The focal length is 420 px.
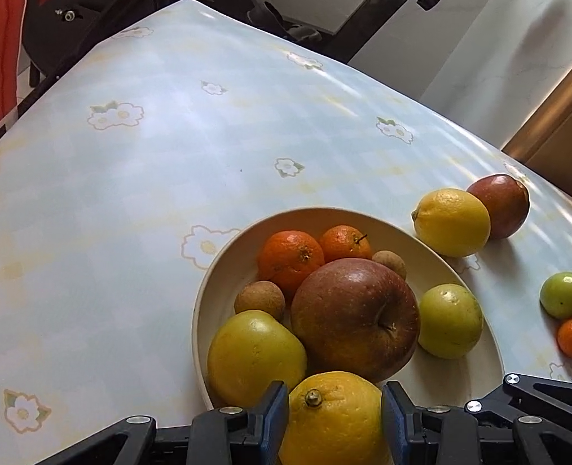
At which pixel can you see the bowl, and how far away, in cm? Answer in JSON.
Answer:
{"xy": [222, 276], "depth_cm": 22.3}

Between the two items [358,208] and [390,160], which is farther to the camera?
[390,160]

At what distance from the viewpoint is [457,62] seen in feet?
3.22

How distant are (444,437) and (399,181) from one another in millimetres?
320

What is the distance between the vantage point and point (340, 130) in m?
0.40

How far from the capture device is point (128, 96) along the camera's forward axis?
33.6 centimetres

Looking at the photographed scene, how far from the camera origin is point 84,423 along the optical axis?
6.95 inches

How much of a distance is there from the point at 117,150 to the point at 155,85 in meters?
0.10

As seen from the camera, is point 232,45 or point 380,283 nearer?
point 380,283

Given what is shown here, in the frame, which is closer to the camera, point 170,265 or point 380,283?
point 380,283

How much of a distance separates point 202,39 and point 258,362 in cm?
39.5

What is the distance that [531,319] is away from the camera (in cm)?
32.7

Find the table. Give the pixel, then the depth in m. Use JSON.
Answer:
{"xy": [114, 180], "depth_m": 0.273}

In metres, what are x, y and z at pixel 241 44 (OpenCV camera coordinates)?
(-0.056, -0.219, 0.458)

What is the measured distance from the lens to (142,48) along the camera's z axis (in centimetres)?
39.2

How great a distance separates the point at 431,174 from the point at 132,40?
345 millimetres

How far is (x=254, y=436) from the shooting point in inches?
3.75

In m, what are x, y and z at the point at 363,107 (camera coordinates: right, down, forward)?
(0.082, -0.139, 0.448)

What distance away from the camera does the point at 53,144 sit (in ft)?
0.91
